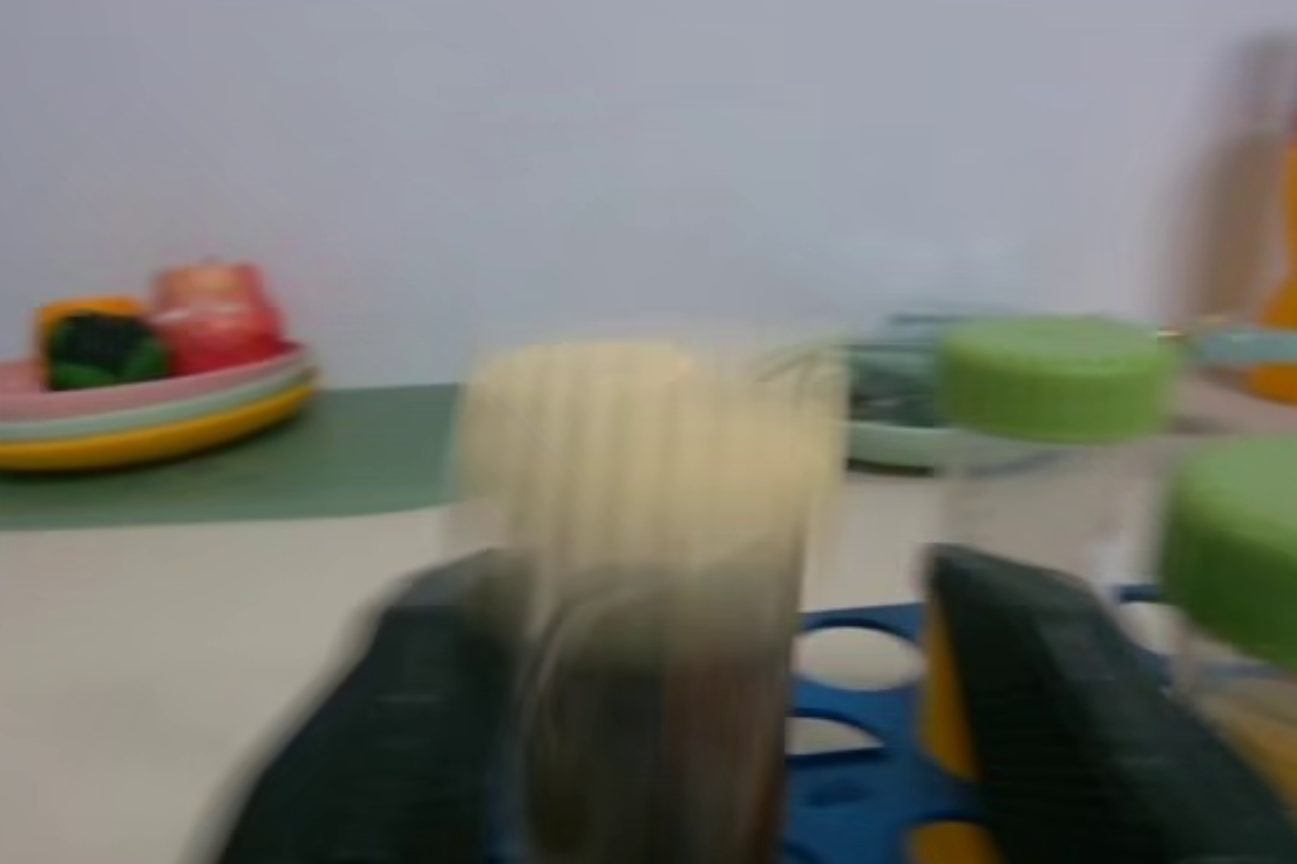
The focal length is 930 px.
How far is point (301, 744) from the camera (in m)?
0.070
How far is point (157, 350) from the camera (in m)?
0.499
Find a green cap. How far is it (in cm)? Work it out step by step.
Location: (1051, 378)
Edges: (941, 373), (1167, 384)
Apparent size = sqrt((1167 - 941)**2 + (384 - 373)**2) = 226 px
True size ~ 3.1 cm
Depth = focal length * true size / apparent size = 930 * 3.1 / 226 = 12.8 cm
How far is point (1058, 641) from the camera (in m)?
0.075
